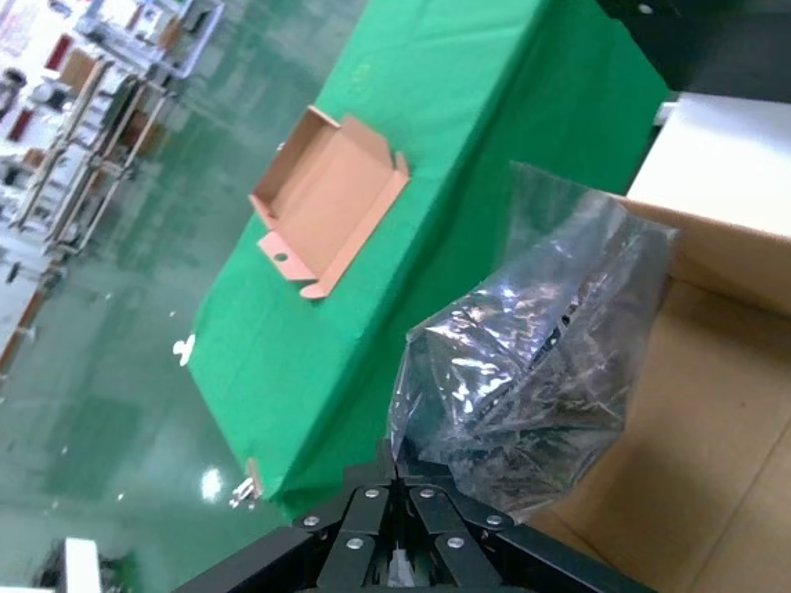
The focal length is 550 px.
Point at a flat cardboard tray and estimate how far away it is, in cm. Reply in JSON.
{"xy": [328, 201], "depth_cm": 99.0}
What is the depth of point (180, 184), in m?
5.152
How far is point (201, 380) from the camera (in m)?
1.132
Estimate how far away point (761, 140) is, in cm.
46.9
